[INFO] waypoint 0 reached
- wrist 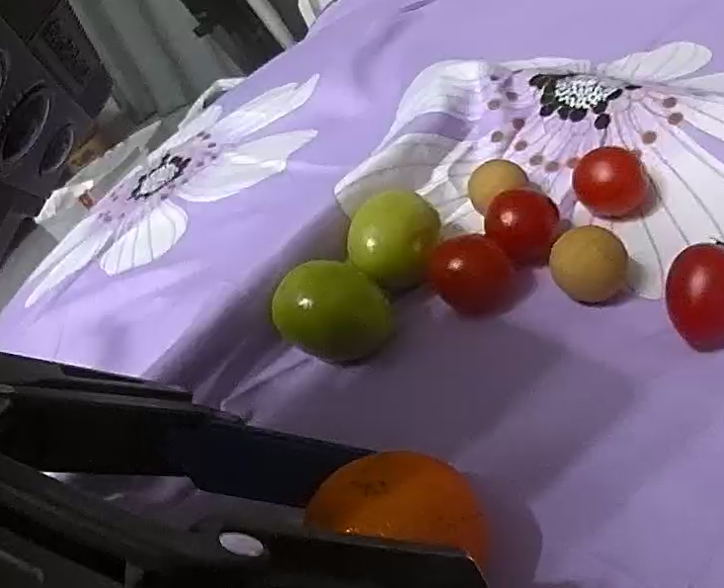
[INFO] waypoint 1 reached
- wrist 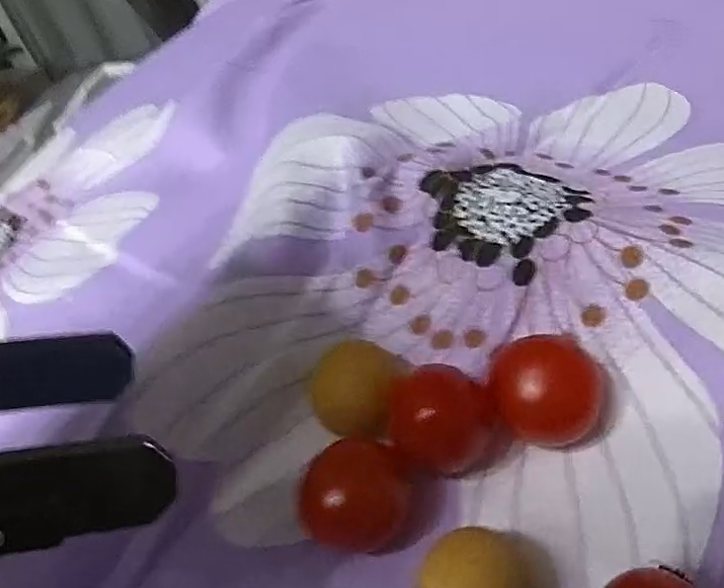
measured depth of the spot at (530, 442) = 5.6 in
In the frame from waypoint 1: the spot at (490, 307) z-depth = 6.7 in
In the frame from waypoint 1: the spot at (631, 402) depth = 5.6 in
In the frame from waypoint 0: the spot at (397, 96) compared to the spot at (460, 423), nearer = the spot at (460, 423)
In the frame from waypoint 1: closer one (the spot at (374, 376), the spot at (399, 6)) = the spot at (374, 376)
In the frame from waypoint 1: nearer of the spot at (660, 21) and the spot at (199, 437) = the spot at (199, 437)
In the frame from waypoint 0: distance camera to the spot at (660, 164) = 8.7 in
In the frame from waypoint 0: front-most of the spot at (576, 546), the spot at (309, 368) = the spot at (576, 546)
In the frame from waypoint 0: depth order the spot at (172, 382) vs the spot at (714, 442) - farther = the spot at (172, 382)
